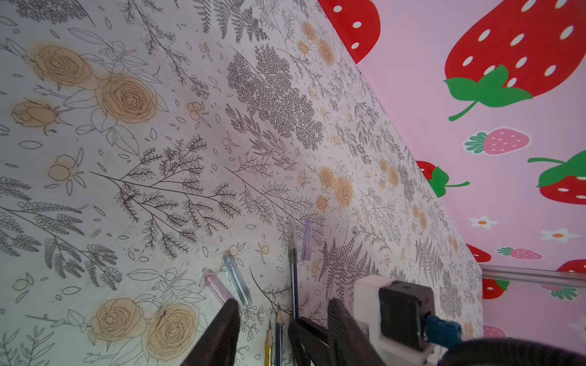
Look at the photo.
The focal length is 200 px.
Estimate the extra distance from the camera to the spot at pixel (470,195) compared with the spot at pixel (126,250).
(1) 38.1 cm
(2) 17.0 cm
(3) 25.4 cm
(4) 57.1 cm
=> (1)
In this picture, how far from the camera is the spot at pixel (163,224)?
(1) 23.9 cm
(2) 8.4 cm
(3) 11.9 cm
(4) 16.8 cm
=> (4)
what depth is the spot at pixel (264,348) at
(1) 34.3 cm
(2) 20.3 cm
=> (2)
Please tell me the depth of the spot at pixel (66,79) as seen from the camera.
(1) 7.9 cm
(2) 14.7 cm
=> (2)
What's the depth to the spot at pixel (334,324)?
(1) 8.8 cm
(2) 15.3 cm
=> (1)
